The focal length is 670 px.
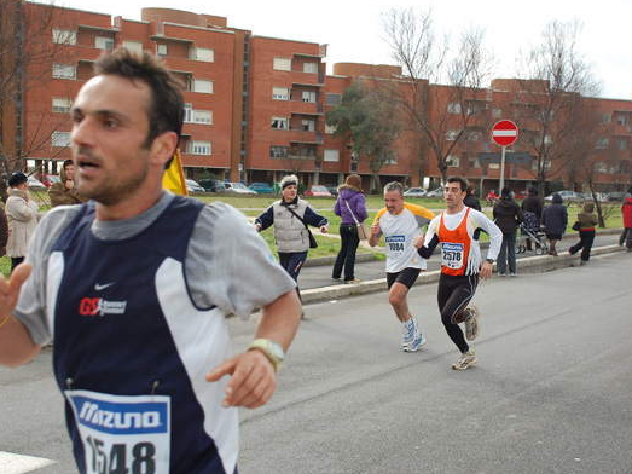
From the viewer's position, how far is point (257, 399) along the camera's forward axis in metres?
1.81

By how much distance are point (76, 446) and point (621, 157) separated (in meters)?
43.9

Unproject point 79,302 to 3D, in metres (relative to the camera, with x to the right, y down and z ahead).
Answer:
(-0.64, 0.18, 1.82)

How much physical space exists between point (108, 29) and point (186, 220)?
6200cm

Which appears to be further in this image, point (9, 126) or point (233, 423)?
point (9, 126)

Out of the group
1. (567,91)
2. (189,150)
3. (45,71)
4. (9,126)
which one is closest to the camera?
(45,71)

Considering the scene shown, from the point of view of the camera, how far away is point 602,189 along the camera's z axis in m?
40.0

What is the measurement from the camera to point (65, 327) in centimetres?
185

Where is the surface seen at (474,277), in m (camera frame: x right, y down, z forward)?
(1.77, 0.45, 7.54)

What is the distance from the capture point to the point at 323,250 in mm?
16817

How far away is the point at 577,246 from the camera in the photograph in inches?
779

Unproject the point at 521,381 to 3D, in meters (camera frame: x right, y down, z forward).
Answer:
(2.04, 1.43, 6.71)

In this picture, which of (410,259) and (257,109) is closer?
(410,259)

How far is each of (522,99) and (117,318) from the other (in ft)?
94.4

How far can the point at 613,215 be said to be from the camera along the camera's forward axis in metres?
45.2

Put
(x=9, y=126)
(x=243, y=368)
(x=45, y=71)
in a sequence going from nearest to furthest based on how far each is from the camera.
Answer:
(x=243, y=368) < (x=45, y=71) < (x=9, y=126)

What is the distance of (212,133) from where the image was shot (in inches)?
2664

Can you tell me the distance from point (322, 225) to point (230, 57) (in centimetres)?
6143

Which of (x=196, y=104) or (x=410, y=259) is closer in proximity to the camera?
(x=410, y=259)

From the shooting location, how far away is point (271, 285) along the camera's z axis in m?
1.94

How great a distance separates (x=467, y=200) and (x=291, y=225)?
6.03 metres

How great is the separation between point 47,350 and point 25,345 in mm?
6093

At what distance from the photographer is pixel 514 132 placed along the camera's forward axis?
16.3 metres
